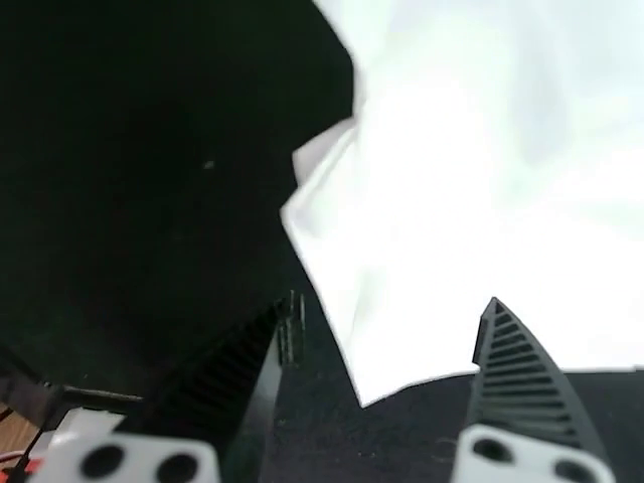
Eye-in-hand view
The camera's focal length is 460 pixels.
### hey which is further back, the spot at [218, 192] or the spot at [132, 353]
spot at [132, 353]

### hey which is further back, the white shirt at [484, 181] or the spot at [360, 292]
spot at [360, 292]

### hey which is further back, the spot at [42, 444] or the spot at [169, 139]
spot at [42, 444]

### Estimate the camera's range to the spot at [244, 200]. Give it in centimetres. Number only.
16.0

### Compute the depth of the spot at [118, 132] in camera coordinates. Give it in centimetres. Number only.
15.1

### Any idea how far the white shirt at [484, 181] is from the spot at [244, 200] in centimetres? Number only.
8.0

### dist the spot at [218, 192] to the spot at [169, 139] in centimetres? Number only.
2.4

